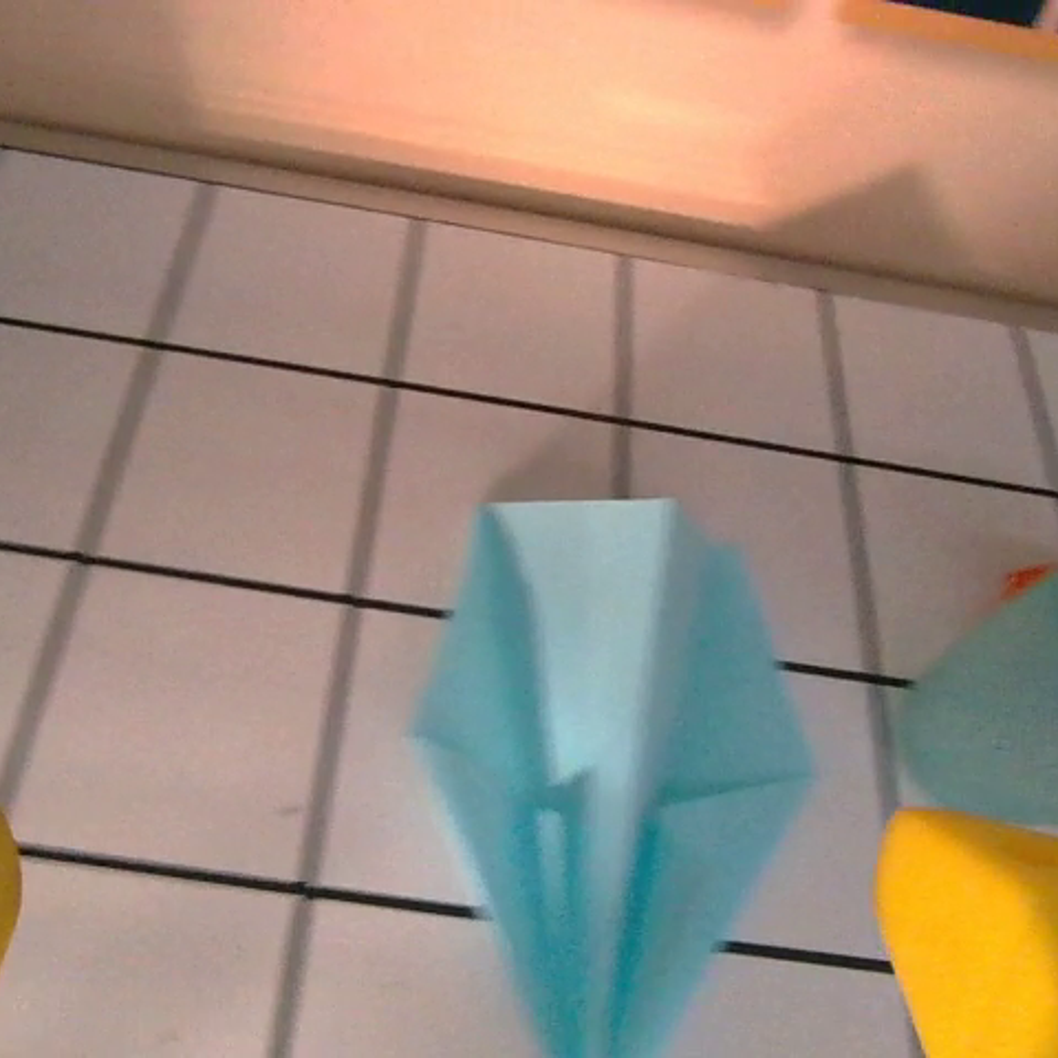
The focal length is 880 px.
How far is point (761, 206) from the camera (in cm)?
42.1
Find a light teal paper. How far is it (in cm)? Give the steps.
Position in the image: (609, 737)
Edge pixels: (520, 505), (706, 965)
Apparent size = √((706 - 520)² + (965 - 505)²) = 496 px
Actual size ≈ 16.4 cm
Distance = focal length · actual size / apparent size = 880 · 16.4 / 496 = 29.1 cm
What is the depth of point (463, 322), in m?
0.39
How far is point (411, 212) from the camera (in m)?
0.41
